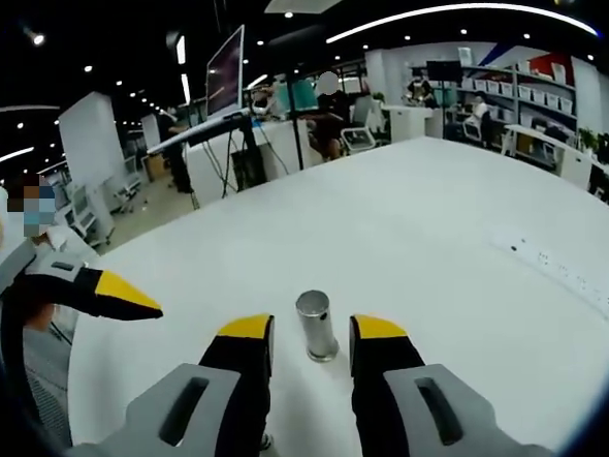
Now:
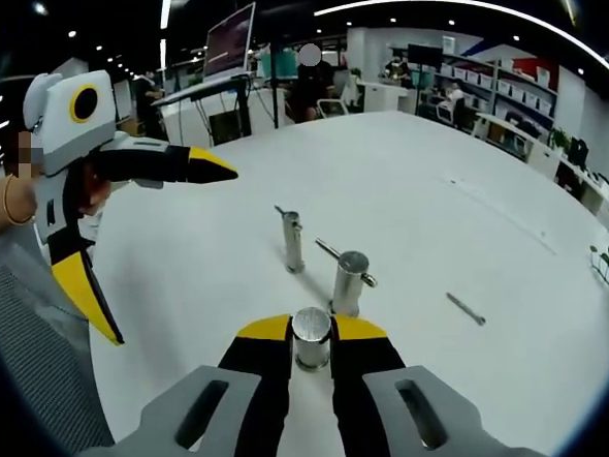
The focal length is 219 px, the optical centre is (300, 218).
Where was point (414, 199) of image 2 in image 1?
[463, 298]
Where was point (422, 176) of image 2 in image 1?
[472, 244]
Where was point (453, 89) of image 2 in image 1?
[478, 103]
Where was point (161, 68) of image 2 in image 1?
[186, 103]
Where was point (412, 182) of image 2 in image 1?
[460, 261]
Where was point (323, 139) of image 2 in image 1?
[339, 189]
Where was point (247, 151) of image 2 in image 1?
[240, 213]
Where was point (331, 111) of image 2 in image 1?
[357, 140]
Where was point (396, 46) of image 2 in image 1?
[415, 64]
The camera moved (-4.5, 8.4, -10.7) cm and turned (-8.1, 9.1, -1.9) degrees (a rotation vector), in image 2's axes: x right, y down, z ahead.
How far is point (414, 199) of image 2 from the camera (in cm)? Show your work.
Same point in image 1: (463, 298)
Lens distortion: too large to triangulate
Depth ≈ 29.1 cm
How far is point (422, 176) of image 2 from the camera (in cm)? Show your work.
Same point in image 1: (472, 244)
Lens distortion: too large to triangulate
Depth ≈ 34.9 cm
